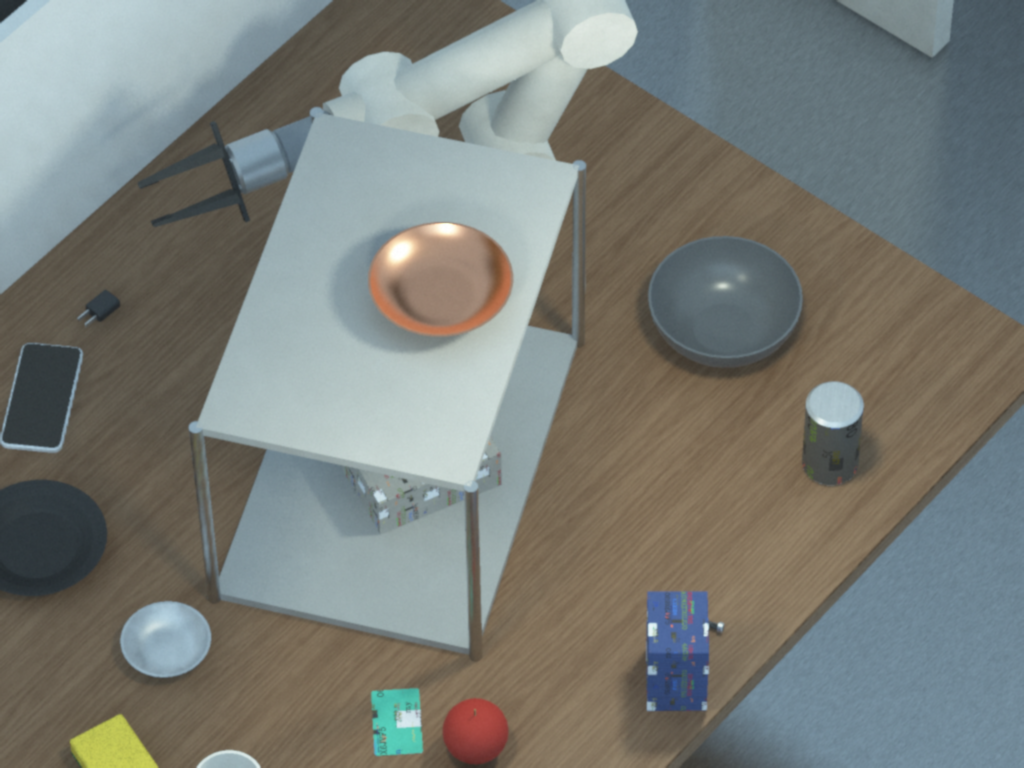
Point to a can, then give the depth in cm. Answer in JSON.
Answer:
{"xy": [832, 433], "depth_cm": 528.6}

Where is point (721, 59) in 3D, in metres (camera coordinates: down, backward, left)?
(-0.467, -6.641, -0.301)

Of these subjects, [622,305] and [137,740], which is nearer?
[137,740]

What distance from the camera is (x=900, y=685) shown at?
5.999 m

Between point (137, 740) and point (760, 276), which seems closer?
point (137, 740)

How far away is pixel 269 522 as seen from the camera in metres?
5.334

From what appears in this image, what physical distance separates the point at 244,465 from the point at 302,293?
34.2cm

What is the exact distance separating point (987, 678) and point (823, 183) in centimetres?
85.0

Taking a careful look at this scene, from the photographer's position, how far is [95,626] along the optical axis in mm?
5265

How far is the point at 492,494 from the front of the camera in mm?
5355

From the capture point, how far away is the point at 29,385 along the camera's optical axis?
5.461 m

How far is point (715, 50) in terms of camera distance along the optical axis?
6651mm

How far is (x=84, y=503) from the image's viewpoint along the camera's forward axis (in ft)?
17.543

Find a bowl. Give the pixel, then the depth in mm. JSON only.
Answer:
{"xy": [725, 301], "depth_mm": 5531}

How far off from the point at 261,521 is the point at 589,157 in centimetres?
67.3

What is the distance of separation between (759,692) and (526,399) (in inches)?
29.20

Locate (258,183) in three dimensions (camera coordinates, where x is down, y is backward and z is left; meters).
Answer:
(-0.235, -5.421, 0.298)

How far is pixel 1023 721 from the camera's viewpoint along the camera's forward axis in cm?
596.4
